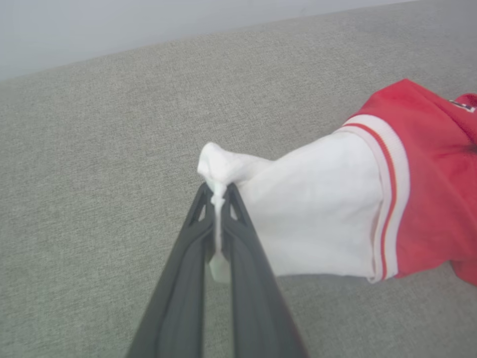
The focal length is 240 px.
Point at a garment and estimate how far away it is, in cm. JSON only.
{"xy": [439, 185], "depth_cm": 11.8}
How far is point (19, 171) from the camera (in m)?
0.21
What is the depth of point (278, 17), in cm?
52.9
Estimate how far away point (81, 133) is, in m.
0.23
